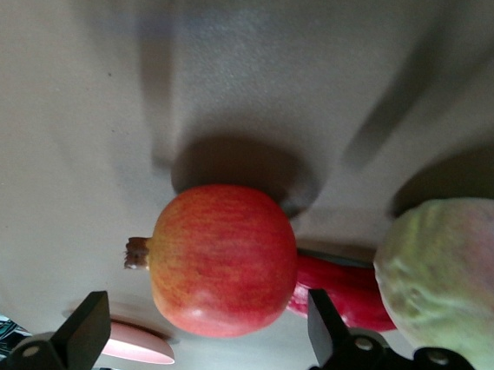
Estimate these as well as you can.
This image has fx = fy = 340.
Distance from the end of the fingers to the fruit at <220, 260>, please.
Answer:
About 30 mm straight-line.
